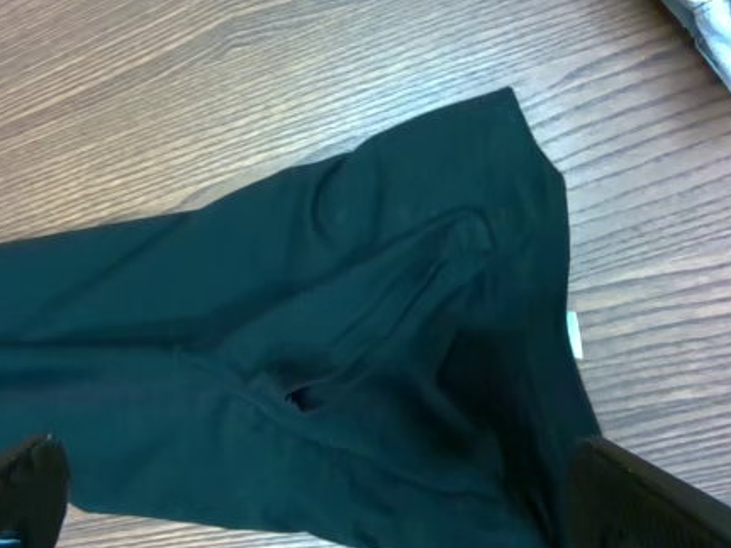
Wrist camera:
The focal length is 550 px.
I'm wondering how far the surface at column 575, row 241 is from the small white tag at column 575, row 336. 52 mm
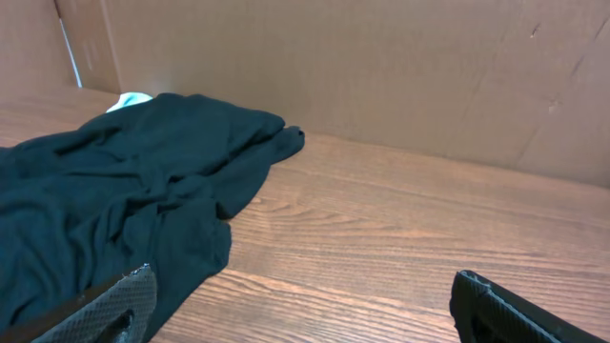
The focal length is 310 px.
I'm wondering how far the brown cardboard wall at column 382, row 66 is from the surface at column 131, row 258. 465 mm
